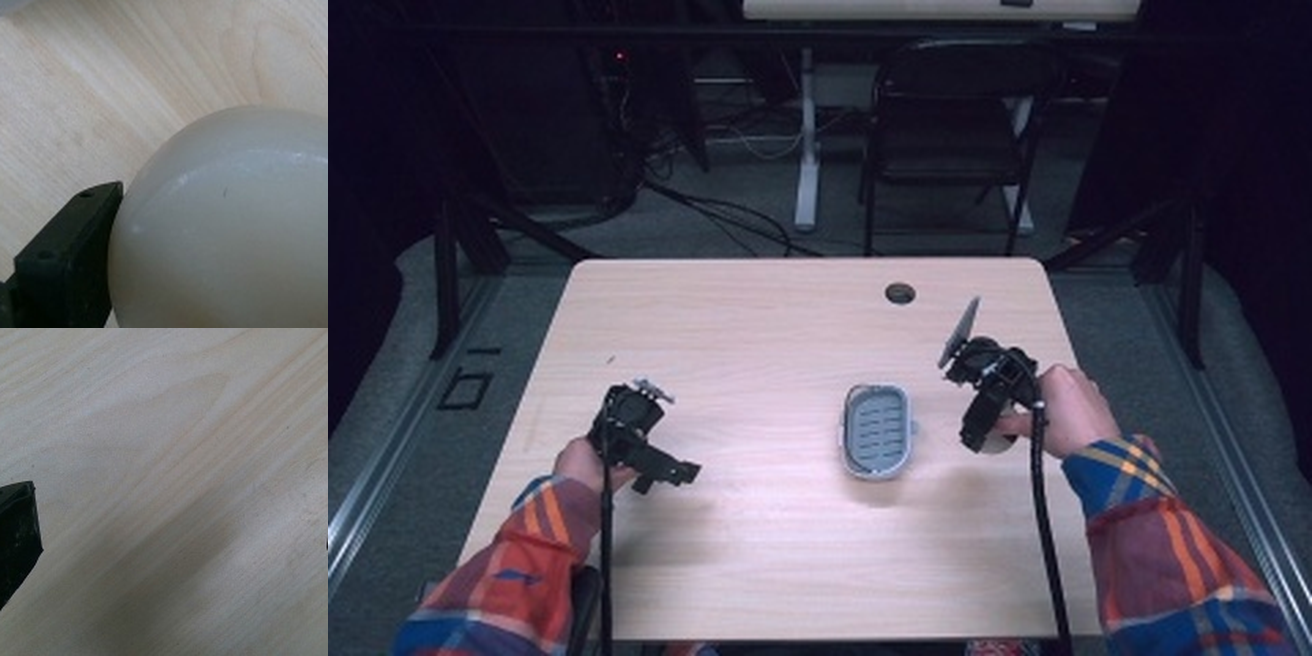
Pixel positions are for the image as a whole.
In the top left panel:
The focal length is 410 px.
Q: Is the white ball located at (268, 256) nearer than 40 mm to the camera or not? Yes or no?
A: no
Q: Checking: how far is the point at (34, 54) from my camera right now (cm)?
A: 17.7
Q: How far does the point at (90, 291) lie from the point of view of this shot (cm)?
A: 7.9
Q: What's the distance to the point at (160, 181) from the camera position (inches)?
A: 3.0
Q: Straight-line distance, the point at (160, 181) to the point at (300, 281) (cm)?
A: 3.3
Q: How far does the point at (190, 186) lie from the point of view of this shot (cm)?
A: 7.4
